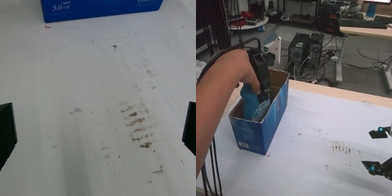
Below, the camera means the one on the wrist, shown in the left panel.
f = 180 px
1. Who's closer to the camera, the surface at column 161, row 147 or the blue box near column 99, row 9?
surface at column 161, row 147
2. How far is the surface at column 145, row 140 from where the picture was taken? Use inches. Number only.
9.6
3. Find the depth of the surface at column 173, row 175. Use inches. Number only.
8.9
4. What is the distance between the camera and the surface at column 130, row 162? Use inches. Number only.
9.0
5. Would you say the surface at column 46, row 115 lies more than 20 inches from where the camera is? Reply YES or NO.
NO
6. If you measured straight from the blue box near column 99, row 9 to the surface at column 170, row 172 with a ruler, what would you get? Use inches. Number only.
12.0
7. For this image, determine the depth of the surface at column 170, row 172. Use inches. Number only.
9.0
